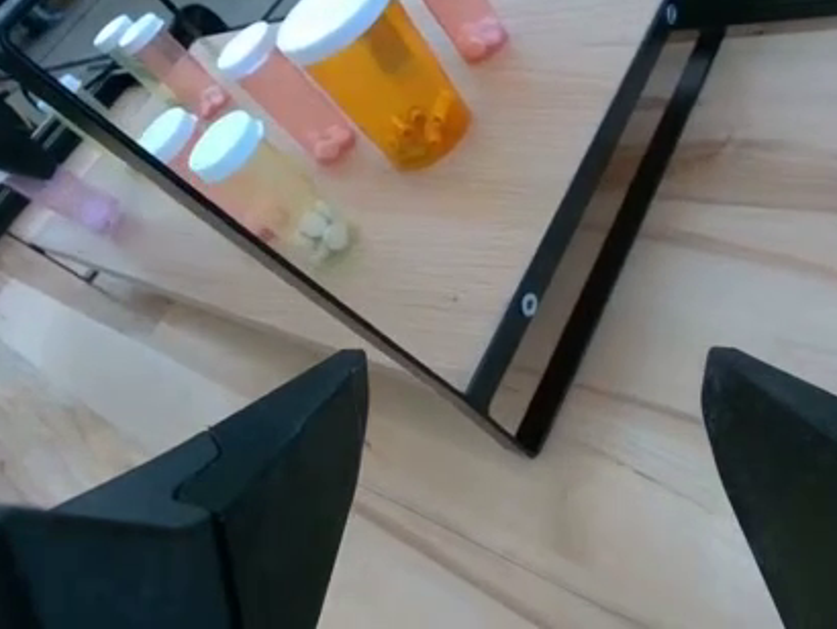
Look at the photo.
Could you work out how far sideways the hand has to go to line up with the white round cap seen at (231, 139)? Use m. left: 0.080
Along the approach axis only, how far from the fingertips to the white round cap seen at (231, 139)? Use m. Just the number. 0.102
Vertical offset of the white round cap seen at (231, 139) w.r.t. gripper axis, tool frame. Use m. up: 0.019
